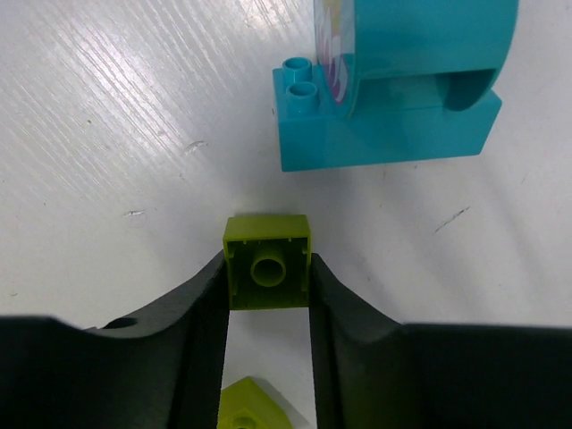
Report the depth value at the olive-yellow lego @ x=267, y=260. 14 cm
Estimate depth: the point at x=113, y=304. 16 cm
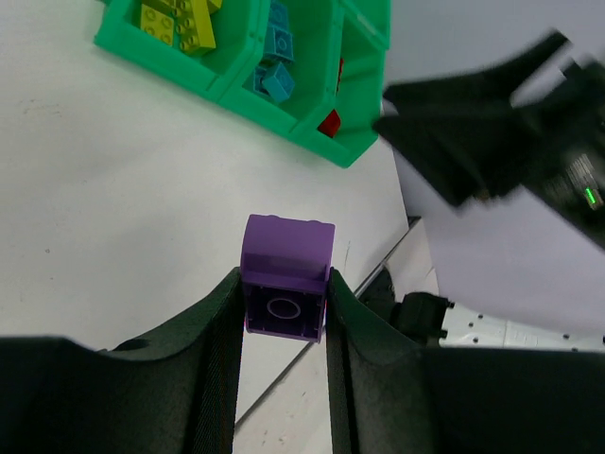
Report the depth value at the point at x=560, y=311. 74 cm
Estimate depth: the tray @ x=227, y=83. 37 cm
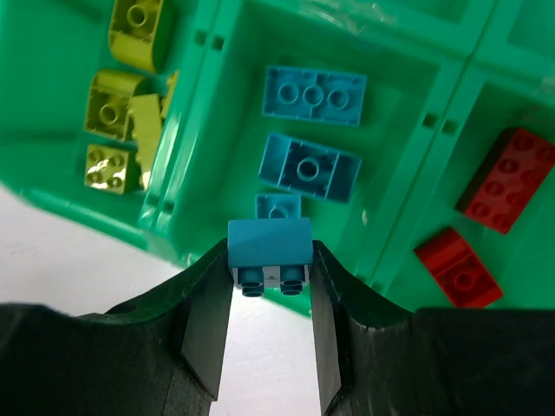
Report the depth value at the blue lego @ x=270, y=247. 13 cm
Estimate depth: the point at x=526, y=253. 24 cm
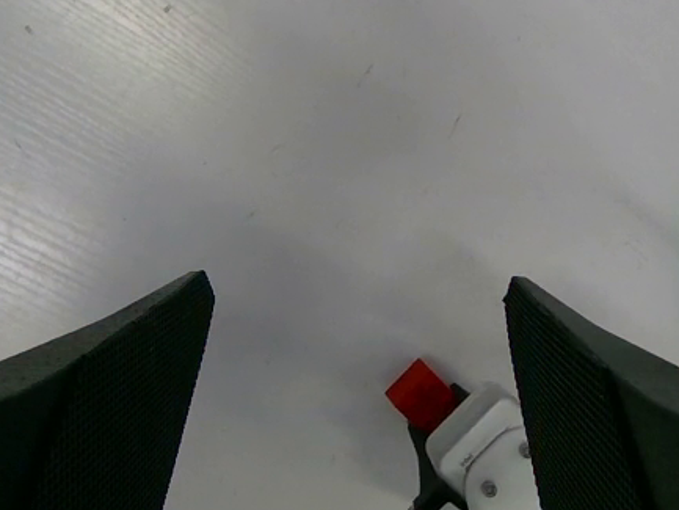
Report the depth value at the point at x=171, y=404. 13 cm
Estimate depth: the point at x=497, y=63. 37 cm
